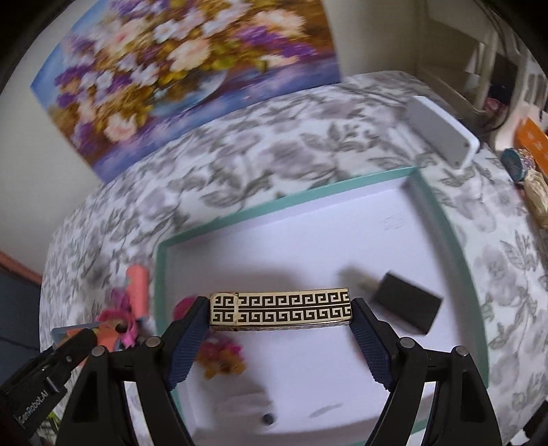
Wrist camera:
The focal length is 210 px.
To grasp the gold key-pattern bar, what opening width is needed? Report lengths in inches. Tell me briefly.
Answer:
About 0.8 inches, judging by the image.
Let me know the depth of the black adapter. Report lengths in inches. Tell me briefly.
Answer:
Approximately 4.7 inches.
